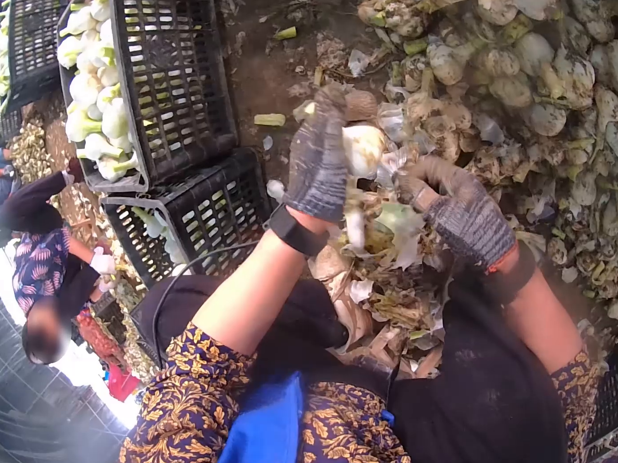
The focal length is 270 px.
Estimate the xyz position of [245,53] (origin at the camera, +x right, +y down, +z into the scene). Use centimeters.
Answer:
(-11.1, -33.5, 42.1)

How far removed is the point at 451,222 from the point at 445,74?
0.189m

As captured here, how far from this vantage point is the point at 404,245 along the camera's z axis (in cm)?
34.2

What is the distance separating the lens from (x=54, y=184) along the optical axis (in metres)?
0.872

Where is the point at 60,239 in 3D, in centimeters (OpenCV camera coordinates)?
(-103.2, 0.9, 78.7)

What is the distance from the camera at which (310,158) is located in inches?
8.56

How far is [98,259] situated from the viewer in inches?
36.00

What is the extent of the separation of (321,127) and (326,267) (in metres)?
0.353

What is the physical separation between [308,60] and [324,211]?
1.006ft

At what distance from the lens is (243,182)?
48.3 centimetres

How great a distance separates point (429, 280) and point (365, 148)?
0.289m

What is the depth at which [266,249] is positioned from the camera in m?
0.239

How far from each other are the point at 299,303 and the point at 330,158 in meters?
0.311

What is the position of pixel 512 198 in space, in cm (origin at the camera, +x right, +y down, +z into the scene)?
(31.9, -5.8, 34.0)

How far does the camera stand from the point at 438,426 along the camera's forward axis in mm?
153

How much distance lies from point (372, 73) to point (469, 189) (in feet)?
0.830

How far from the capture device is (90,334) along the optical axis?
1772 millimetres

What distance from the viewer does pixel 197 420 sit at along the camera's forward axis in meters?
0.162
